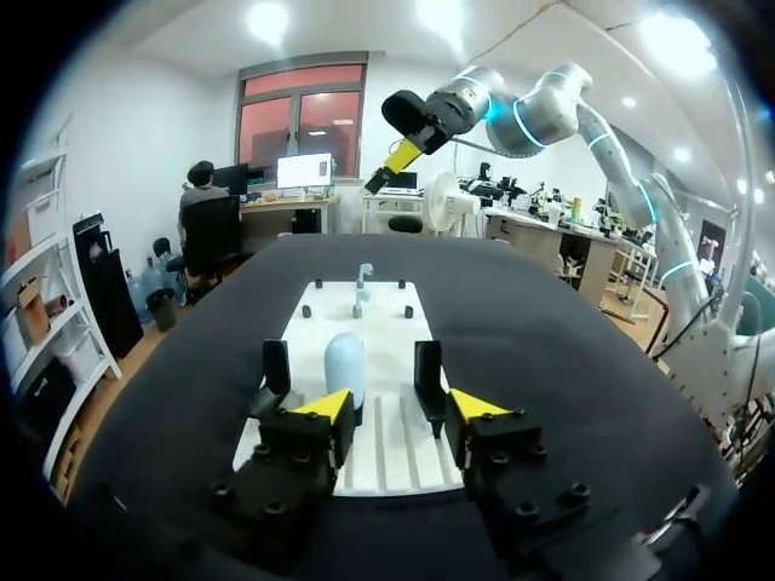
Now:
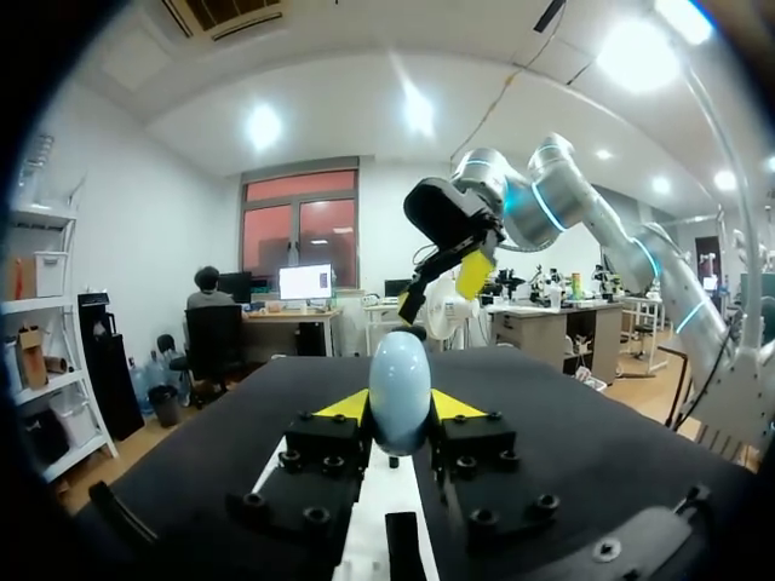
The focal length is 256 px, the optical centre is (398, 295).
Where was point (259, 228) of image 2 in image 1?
[257, 121]
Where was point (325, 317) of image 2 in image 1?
[322, 204]
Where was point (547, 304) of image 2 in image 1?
[545, 219]
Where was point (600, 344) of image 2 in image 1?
[589, 273]
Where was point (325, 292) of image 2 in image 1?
[323, 180]
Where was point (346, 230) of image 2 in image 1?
[349, 122]
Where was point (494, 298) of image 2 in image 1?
[494, 202]
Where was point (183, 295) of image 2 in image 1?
[177, 196]
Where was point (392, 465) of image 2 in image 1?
[407, 316]
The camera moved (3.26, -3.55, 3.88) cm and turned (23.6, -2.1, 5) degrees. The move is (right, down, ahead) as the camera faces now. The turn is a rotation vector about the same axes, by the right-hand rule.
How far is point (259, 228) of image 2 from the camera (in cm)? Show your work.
Same point in image 1: (257, 121)
Lens distortion: too large to triangulate
Depth by eye: about 285.0 cm
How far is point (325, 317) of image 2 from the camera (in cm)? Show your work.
Same point in image 1: (322, 204)
Lens distortion: too large to triangulate
Depth by eye: about 198.4 cm
